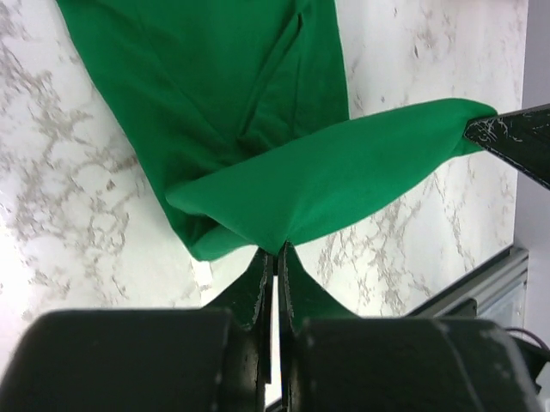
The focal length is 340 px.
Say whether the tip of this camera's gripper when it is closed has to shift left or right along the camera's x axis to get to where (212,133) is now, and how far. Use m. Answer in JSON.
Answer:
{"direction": "left", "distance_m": 0.053}

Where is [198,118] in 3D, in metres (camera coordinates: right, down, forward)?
(-0.064, -0.070, 0.266)

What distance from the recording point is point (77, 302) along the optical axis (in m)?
0.256

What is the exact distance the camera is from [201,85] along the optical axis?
265 millimetres

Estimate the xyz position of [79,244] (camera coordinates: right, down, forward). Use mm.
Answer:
(-150, 28, 250)

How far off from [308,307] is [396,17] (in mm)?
404

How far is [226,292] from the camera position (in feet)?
0.298

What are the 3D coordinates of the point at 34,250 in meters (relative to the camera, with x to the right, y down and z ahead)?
(-0.173, 0.030, 0.236)

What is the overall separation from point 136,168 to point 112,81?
0.064 meters

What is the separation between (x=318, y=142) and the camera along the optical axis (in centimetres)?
19.3

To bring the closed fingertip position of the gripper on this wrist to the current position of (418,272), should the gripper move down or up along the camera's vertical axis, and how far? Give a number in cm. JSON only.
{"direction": "down", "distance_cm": 7.7}

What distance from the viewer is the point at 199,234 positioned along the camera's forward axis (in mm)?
278

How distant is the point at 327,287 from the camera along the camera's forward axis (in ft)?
1.304

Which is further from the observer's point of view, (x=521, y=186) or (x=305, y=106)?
(x=521, y=186)

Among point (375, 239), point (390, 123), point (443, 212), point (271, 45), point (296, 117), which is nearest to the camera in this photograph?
point (390, 123)

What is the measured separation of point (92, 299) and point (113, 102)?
15.2 centimetres

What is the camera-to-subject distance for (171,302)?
297mm

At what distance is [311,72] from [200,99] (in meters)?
0.117

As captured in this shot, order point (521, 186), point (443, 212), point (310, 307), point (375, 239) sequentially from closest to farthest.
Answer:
point (310, 307)
point (375, 239)
point (443, 212)
point (521, 186)

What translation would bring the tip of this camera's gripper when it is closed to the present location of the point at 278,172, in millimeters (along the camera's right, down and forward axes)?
(1, -37, 25)

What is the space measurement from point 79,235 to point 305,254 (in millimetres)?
217

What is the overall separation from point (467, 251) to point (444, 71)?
29.3 centimetres

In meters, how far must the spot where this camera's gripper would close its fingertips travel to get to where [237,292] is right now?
0.061

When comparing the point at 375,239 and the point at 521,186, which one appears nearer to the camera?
the point at 375,239

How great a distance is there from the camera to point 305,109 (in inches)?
12.63

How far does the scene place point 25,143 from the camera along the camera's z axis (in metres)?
0.222

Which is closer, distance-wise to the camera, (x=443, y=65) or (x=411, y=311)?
(x=443, y=65)
